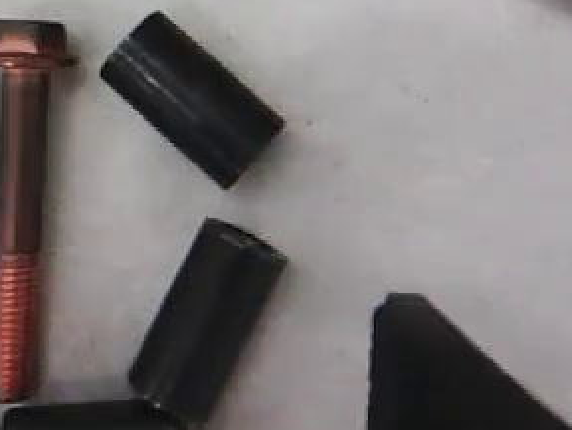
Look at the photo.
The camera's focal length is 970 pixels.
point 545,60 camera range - 20.7 cm
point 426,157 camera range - 20.7 cm
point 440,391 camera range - 9.9 cm
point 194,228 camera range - 20.5 cm
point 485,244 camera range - 21.0 cm
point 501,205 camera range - 21.0 cm
